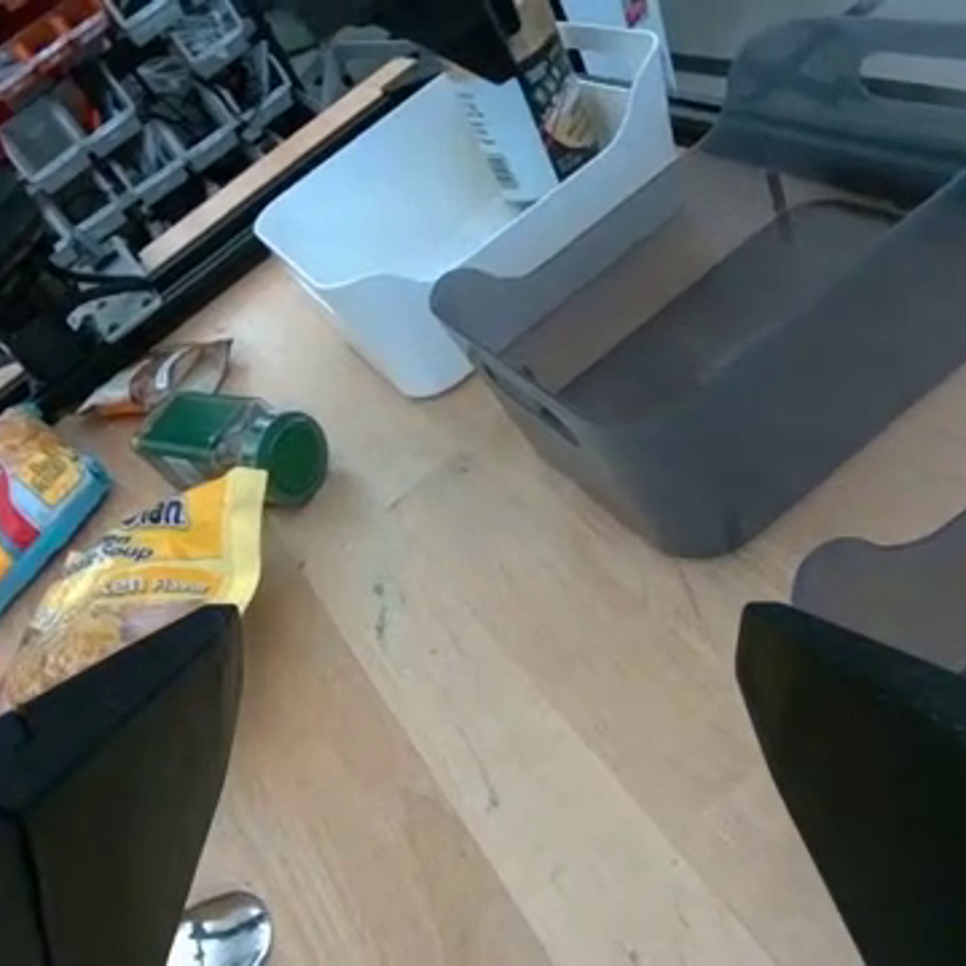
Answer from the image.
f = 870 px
Which side, left or right, should the arm veer to avoid clipping the jar?
(A) left
(B) right
Answer: (B)
Which way should the gripper move sideways to bump into the jar, right or left, from the camera's view?
(A) left
(B) right
Answer: (A)
